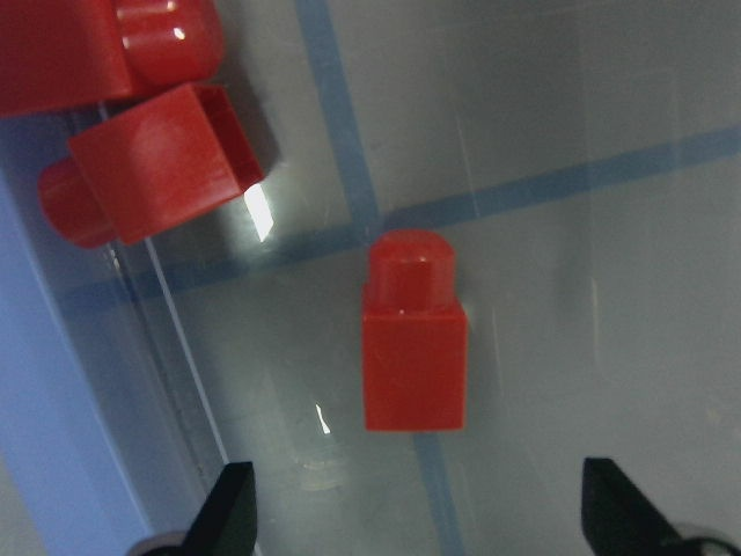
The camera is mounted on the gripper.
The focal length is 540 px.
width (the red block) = 3.1 cm
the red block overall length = 6.2 cm
